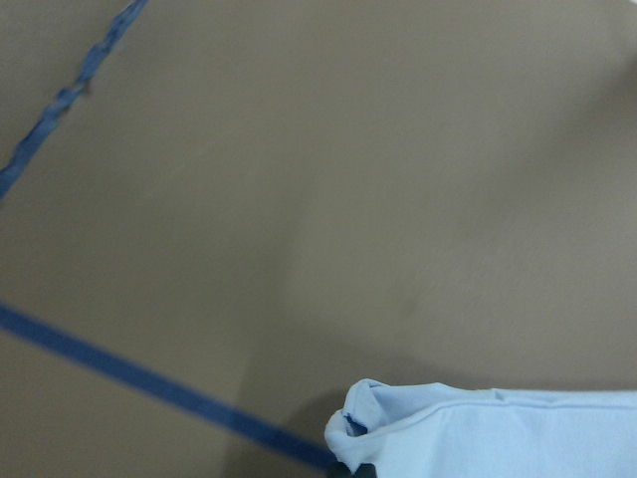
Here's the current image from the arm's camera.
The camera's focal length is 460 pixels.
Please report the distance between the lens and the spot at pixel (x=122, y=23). about 27.8 centimeters
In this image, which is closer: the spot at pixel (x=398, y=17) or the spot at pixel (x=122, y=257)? the spot at pixel (x=122, y=257)
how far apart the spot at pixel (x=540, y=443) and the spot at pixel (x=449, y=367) about 5.8 centimeters
